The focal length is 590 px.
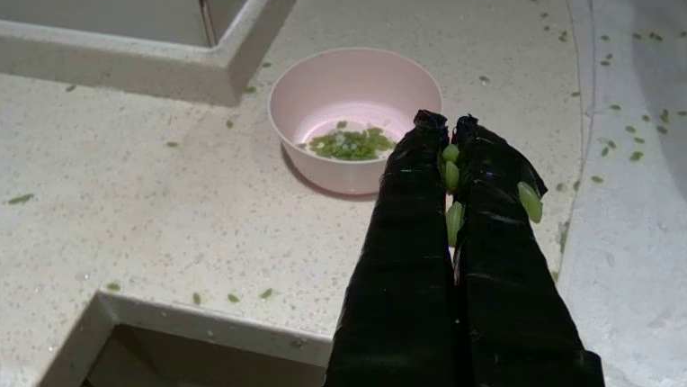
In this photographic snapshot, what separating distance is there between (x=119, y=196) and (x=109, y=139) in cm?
5.8

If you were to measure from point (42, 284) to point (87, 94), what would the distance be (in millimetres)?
174

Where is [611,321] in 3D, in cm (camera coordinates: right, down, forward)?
(15.4, 7.4, 32.4)

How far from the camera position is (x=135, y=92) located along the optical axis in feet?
1.546

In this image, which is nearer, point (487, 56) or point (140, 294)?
point (140, 294)

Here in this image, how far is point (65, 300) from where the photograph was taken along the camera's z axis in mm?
355

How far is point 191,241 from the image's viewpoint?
0.380 metres

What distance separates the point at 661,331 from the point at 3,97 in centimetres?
49.7

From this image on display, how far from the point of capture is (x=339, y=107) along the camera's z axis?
44.3cm

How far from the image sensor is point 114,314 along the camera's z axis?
0.372 meters

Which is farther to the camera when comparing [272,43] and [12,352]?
[272,43]

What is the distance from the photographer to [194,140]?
1.433 ft

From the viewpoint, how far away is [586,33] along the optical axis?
508mm

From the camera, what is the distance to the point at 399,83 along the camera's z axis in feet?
1.411

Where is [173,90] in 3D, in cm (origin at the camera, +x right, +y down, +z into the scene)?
(-12.9, -7.9, 46.0)

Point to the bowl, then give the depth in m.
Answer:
(353,119), 0.442 m

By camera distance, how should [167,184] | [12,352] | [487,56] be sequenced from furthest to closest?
[487,56], [167,184], [12,352]

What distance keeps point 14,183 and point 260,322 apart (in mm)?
209
